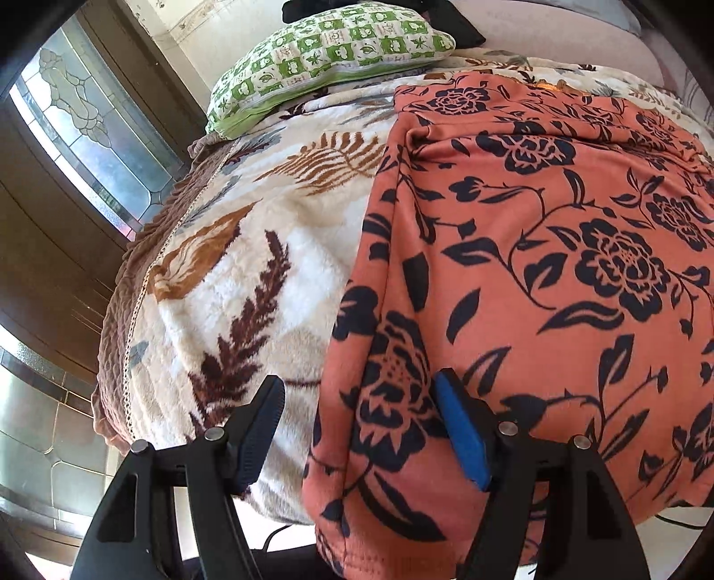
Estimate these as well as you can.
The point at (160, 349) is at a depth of 0.19 metres.
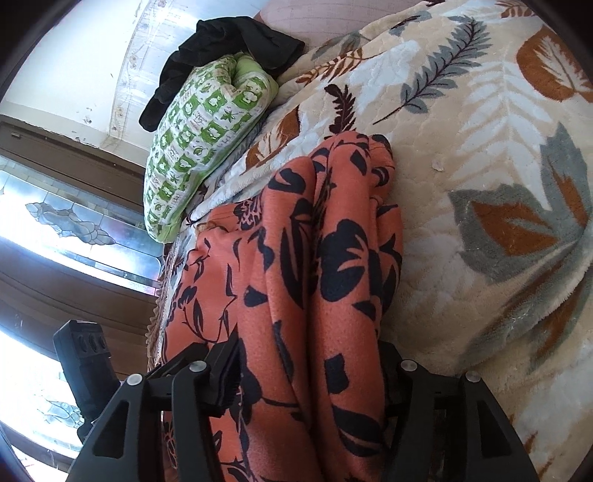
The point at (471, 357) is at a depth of 0.07 metres.
